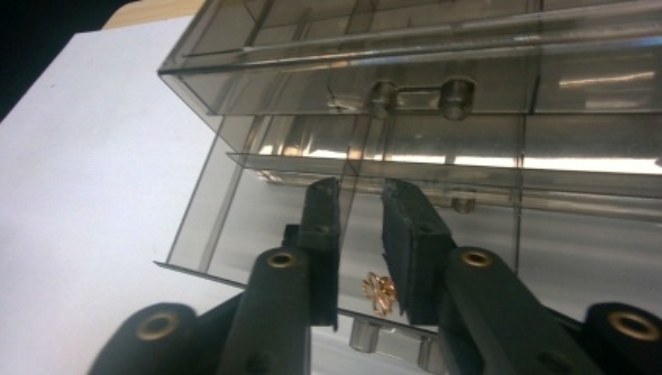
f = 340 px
What depth does the camera see the tiny gold flower charm at column 380, row 289 at in m? -> 0.170 m.
Can you tell how far the surface at column 280, row 19 is from the camera in m? -> Its depth is about 0.197 m.
depth from camera for the surface at column 200, row 208
Answer in m. -> Somewhere near 0.248 m.
What is the depth value of the surface at column 99, row 333 in m? -> The depth is 0.225 m.
What is the distance between the camera and the surface at column 551, row 22 in m? -> Its depth is about 0.093 m.
From where the camera stands, is the surface at column 428, row 110 or the surface at column 619, row 19 closer? -> Looks like the surface at column 619, row 19.
